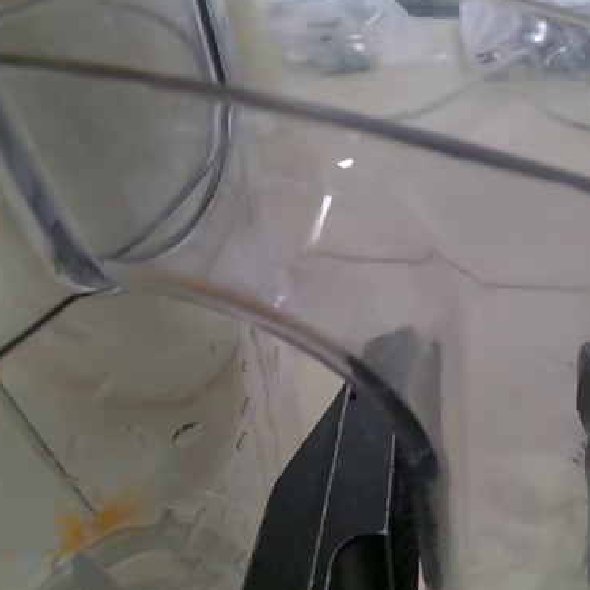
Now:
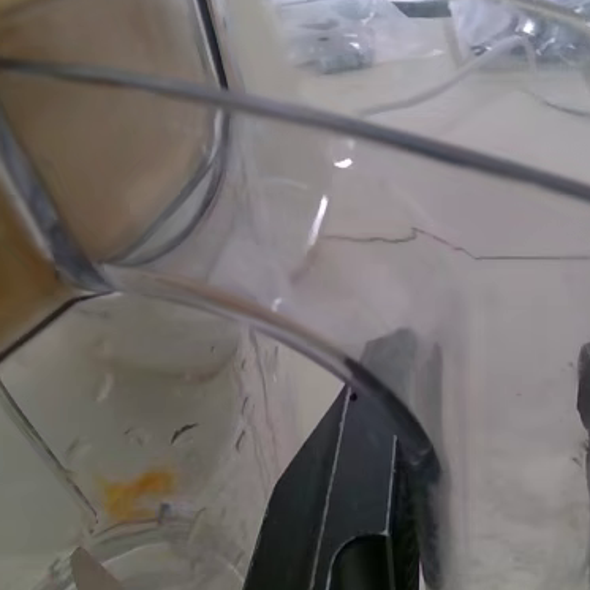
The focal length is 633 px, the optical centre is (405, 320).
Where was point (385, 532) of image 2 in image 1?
on the gripper
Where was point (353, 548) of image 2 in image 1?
on the gripper
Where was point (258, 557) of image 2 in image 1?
on the gripper
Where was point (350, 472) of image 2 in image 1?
on the gripper
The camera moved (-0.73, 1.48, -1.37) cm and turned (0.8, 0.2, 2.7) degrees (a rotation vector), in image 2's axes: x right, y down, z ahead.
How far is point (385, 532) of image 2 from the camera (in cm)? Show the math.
Same point in image 1: it moves with the camera, so can't triangulate
Depth by eye ≈ 6.0 cm
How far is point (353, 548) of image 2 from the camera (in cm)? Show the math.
Same point in image 1: it moves with the camera, so can't triangulate
Depth by eye ≈ 5.9 cm
